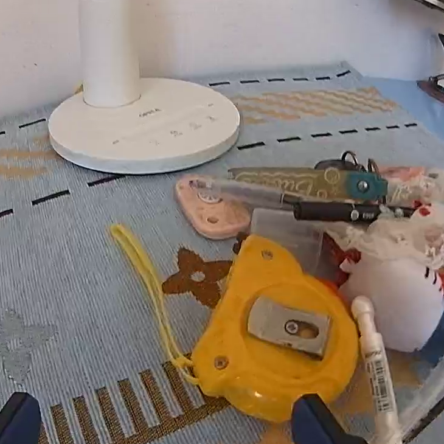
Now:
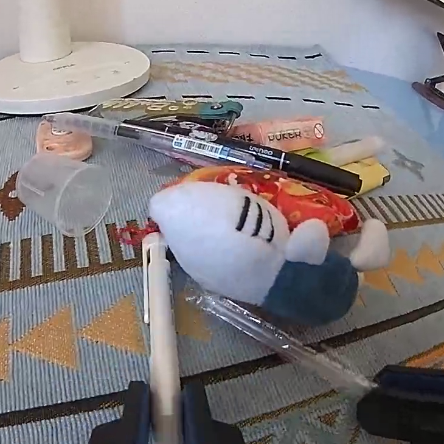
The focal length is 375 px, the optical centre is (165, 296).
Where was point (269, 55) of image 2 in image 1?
[308, 77]
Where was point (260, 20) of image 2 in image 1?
[296, 43]
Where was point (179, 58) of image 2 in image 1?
[239, 91]
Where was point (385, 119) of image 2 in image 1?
[426, 137]
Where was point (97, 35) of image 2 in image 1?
[149, 69]
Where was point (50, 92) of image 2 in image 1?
[160, 146]
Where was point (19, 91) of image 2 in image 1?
[124, 146]
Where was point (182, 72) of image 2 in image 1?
[255, 109]
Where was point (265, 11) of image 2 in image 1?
[299, 34]
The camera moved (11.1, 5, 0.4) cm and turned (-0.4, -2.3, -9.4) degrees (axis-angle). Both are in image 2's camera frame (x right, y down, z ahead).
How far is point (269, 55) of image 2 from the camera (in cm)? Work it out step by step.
Match in image 1: (308, 77)
Lens distortion: too large to triangulate
Depth by eye ≈ 37.8 cm
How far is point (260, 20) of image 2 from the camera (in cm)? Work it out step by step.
Match in image 1: (296, 43)
Lens distortion: too large to triangulate
Depth by eye ≈ 35.3 cm
